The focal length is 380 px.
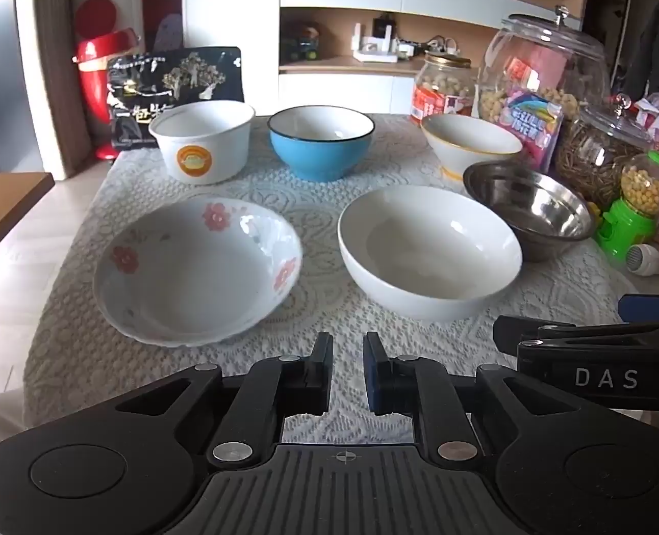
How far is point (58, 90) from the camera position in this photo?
1.139 m

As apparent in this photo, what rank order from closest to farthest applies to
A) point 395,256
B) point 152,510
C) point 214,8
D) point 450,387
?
point 152,510 < point 450,387 < point 395,256 < point 214,8

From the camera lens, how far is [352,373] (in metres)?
0.284

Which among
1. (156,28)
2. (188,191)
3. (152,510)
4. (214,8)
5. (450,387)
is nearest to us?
(152,510)

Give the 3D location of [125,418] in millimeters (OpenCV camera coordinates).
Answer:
(-42, 31, 65)

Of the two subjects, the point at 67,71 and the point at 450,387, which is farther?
the point at 67,71

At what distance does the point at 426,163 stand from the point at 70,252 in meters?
0.515

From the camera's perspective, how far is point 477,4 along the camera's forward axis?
1526 millimetres

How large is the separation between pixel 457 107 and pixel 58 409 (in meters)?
0.725

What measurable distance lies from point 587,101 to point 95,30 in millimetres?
1727

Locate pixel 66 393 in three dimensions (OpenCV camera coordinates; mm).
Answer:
(-214, 104, 244)

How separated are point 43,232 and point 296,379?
1.391 metres

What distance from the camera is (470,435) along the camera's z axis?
6.4cm

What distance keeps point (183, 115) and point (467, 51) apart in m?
2.147

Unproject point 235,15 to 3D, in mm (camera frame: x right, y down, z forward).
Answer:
(-448, -1152, 1439)

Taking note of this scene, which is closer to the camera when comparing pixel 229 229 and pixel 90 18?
pixel 229 229

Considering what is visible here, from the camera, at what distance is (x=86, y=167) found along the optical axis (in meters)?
1.401

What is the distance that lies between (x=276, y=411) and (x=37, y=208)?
1.592m

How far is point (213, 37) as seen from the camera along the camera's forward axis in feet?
4.905

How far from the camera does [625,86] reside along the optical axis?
1.185m

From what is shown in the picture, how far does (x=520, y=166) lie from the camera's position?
0.450 m

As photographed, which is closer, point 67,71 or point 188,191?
point 188,191

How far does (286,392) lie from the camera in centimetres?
9.1
